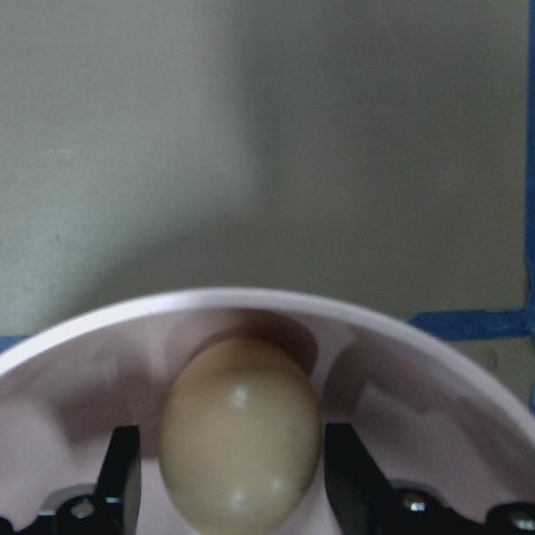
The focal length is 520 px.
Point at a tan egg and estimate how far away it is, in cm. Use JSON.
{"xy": [239, 435], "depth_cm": 12.9}
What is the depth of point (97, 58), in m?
0.153
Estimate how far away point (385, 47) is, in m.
0.153
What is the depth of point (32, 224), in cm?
15.9
